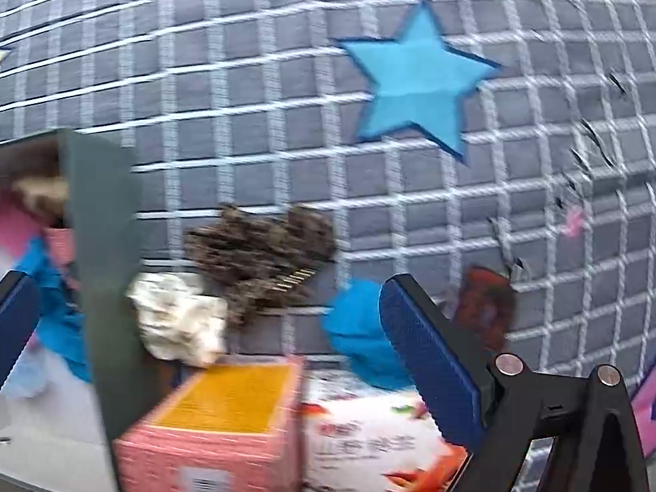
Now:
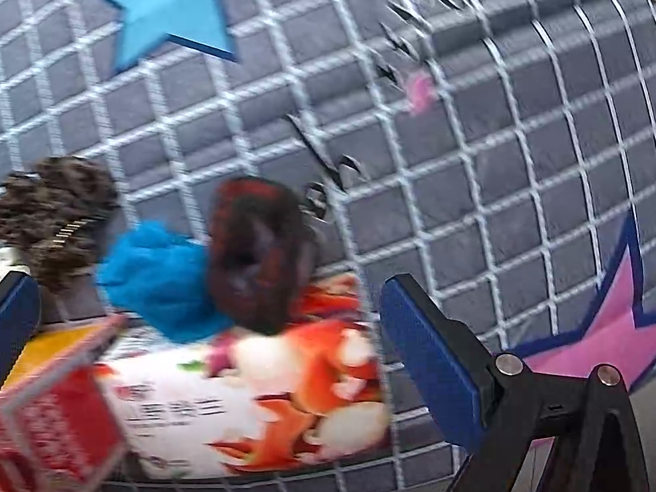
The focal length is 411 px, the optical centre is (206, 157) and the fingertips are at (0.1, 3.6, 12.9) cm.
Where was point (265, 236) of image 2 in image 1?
[489, 314]
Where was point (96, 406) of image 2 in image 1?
[298, 441]
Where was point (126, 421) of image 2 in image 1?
[316, 454]
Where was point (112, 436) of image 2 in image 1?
[296, 468]
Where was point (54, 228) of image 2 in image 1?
[272, 269]
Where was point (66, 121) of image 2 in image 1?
[296, 169]
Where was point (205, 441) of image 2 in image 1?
[384, 472]
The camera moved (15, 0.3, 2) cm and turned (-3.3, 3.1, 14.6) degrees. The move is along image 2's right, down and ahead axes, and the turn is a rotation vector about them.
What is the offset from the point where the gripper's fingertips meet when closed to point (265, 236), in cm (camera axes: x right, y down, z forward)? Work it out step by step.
Same point in image 1: (489, 314)
Lens distortion: too large to triangulate
Estimated depth ≈ 18.0 cm
Right of the camera = (x − centre x) × depth ÷ focal length = (265 − 206) × 18.0 ÷ 411 = 2.6 cm
Down from the camera = (y − centre y) × depth ÷ focal length = (236 − 157) × 18.0 ÷ 411 = 3.5 cm
From the fingertips = (right, down, depth) − fingertips = (2.6, 3.5, 18.0) − (0.1, 3.6, 12.9) = (2.5, -0.1, 5.1) cm
Would the fingertips close on that exact spot? no
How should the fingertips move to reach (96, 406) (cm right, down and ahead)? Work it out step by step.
Same point in image 1: (298, 441)
Lens distortion: too large to triangulate
Estimated depth ≈ 19.8 cm
Right of the camera ≈ -6.3 cm
Down from the camera ≈ 14.3 cm
From the fingertips = (right, down, depth) − fingertips = (-6.3, 14.3, 19.8) − (0.1, 3.6, 12.9) = (-6.4, 10.7, 6.9) cm
Would the fingertips close on that exact spot? no
